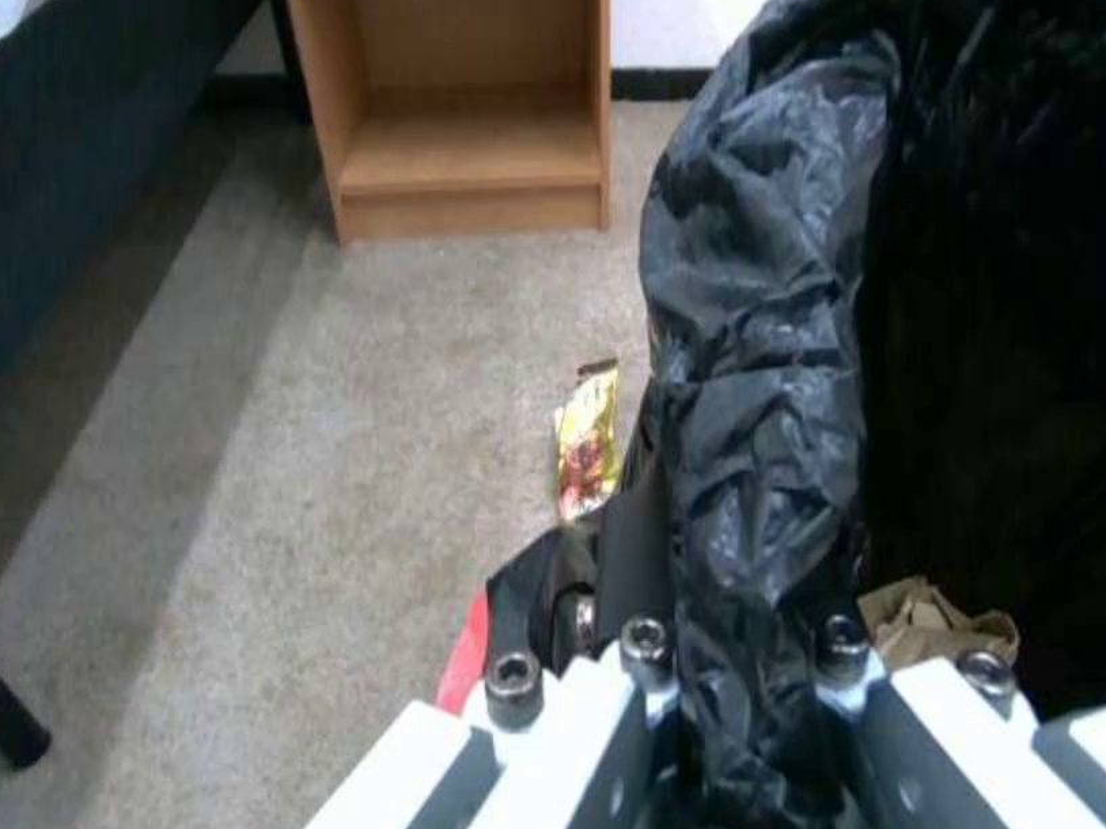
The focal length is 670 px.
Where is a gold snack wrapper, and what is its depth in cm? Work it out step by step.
Position in the image: (583, 424)
Endpoints: (558, 440), (615, 438)
Size in pixels = sqrt((615 - 558)^2 + (440 - 438)^2) = 57 px
Physical size ≈ 6.0 cm
Depth = focal length * physical size / size in pixels = 670 * 6.0 / 57 = 70.5 cm
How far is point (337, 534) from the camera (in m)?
0.633
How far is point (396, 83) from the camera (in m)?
1.071
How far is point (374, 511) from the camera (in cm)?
65.1
